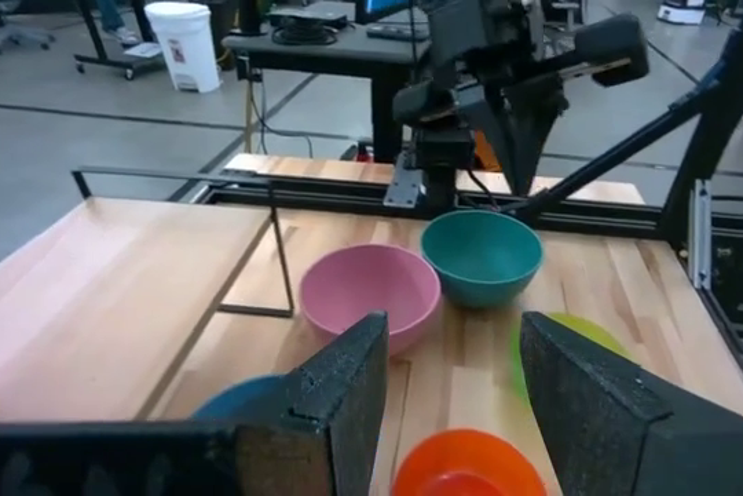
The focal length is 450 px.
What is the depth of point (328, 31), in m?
1.083
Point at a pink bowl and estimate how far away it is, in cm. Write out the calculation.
Location: (370, 277)
Edges: (302, 277), (434, 310)
Apparent size = √((434 - 302)² + (310 - 277)²) = 136 px
Physical size ≈ 14.8 cm
Distance = focal length · physical size / apparent size = 450 · 14.8 / 136 = 49.0 cm
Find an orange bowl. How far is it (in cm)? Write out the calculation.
Location: (464, 463)
Edges: (403, 462), (527, 462)
Apparent size = 527 - 403 = 124 px
Physical size ≈ 9.9 cm
Distance = focal length · physical size / apparent size = 450 · 9.9 / 124 = 35.9 cm
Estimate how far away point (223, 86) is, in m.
3.719
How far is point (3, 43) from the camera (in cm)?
424.4
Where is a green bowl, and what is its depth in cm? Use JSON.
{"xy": [480, 247], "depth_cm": 60.7}
